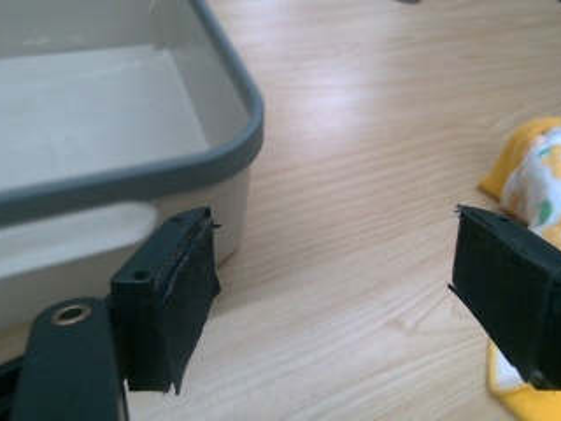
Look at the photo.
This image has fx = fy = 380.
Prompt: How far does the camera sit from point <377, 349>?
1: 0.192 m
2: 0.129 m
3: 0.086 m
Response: 1: 0.192 m

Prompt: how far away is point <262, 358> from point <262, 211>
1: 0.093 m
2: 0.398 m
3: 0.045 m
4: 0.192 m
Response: 1: 0.093 m

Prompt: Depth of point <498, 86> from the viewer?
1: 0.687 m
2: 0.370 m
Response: 2: 0.370 m

